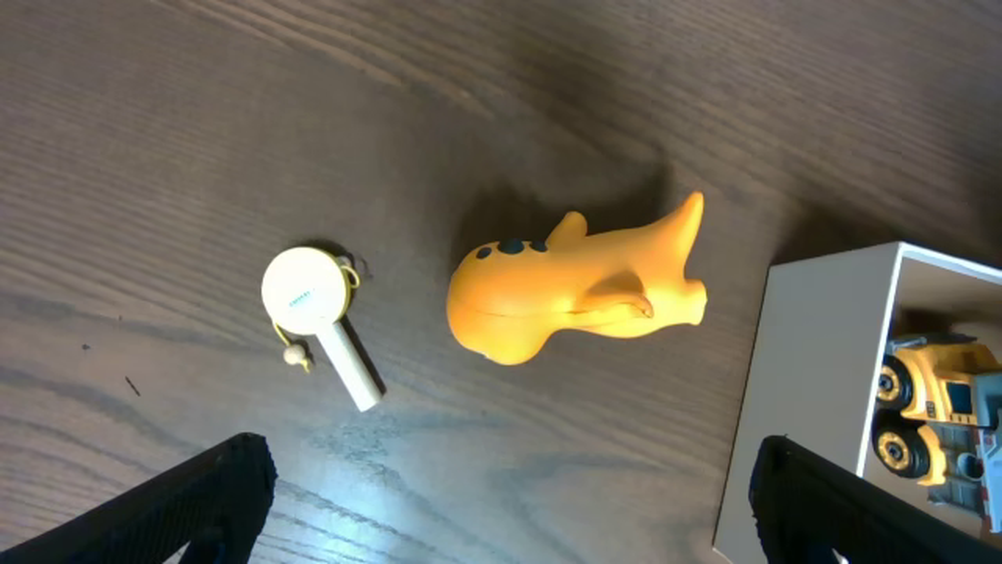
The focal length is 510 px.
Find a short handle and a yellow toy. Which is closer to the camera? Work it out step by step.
Short handle: pixel (335, 339), depth ≈ 29.3 cm
Yellow toy: pixel (600, 282), depth ≈ 25.8 cm
Compare the depths: 25.8 < 29.3
Answer: yellow toy
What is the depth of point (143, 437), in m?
0.288
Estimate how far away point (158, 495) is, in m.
0.069
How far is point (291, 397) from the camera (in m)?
0.299
